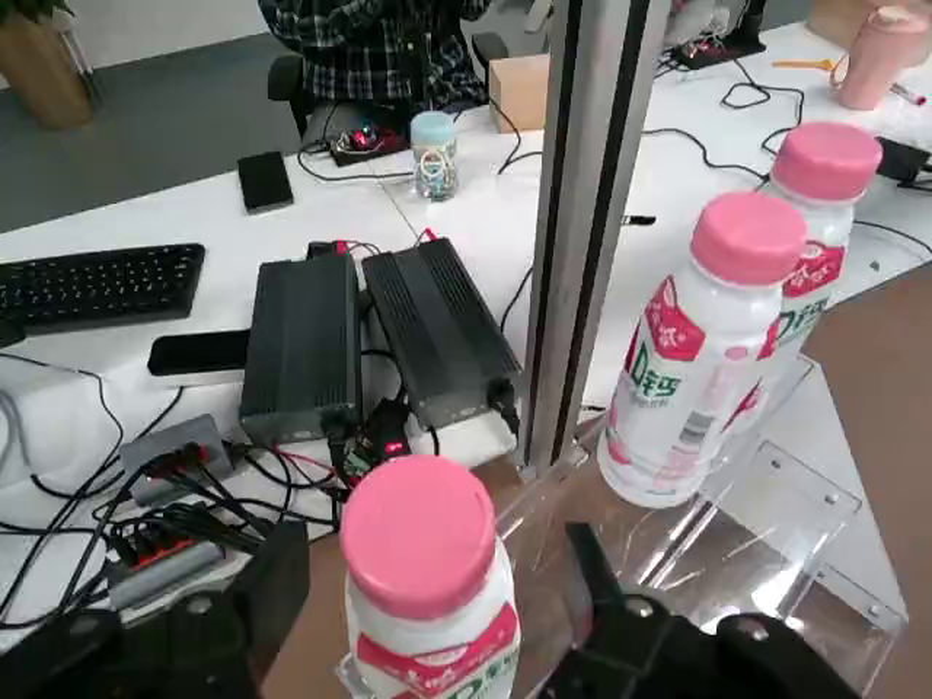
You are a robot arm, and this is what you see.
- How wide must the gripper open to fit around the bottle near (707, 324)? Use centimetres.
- 5.3 centimeters
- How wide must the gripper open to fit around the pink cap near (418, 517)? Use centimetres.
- 3.8 centimeters
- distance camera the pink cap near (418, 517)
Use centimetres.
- 14.2 centimeters
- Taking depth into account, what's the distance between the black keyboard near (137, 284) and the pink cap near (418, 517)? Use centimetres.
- 78.3 centimeters
